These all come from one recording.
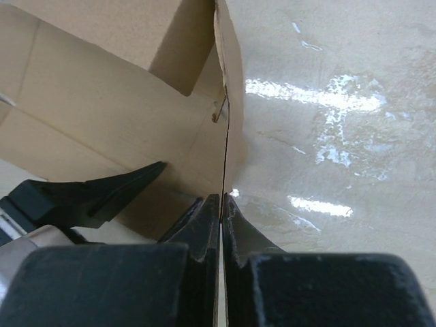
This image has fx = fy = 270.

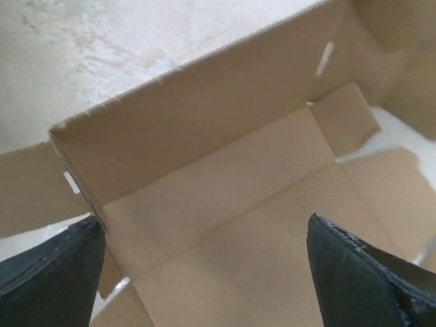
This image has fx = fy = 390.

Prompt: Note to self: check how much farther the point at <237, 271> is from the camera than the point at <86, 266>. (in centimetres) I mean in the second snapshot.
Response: 15.3cm

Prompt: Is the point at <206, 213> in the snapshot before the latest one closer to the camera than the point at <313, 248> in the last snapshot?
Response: yes

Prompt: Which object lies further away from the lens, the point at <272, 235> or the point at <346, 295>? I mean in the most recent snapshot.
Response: the point at <272, 235>

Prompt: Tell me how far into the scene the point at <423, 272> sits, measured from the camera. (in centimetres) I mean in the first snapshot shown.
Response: 23.7cm

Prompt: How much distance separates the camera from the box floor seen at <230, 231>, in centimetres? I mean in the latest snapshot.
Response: 28.5cm

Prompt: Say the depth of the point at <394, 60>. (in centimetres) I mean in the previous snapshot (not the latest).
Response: 20.9cm

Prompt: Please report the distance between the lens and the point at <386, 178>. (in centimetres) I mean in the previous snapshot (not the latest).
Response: 22.6cm

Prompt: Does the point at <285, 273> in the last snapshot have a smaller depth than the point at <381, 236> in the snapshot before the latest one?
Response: no

